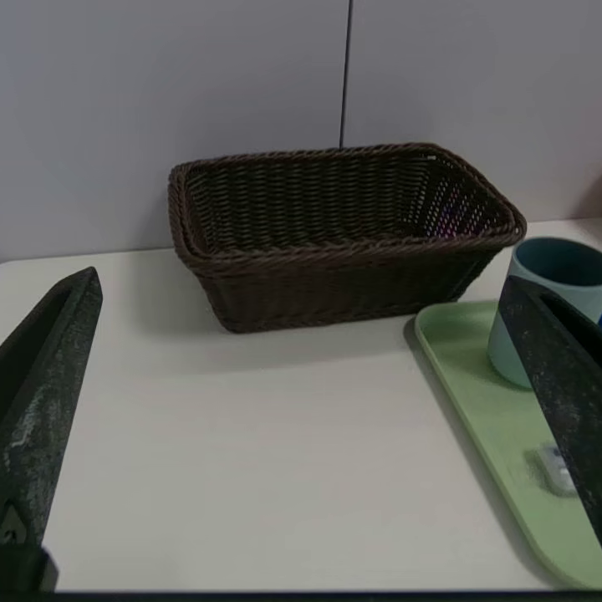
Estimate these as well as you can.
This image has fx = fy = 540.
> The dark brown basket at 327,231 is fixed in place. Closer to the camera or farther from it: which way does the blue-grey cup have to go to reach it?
Farther.
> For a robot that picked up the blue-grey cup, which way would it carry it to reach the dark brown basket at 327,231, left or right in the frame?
Left.
